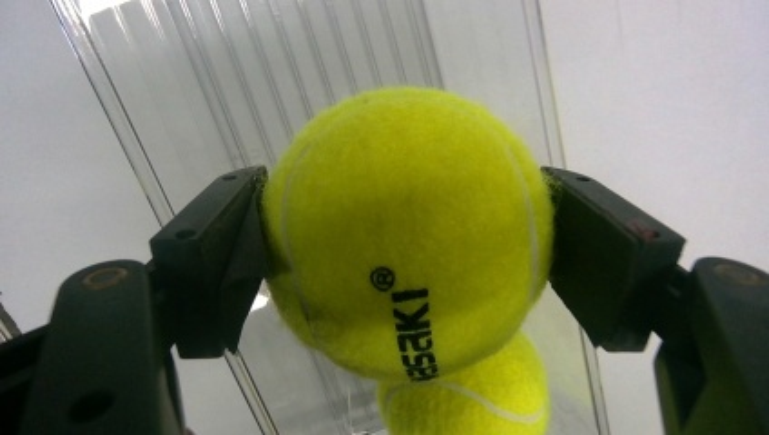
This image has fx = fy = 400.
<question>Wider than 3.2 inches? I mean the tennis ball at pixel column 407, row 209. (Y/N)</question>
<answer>N</answer>
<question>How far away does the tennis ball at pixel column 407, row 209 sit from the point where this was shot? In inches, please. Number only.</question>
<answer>2.8</answer>
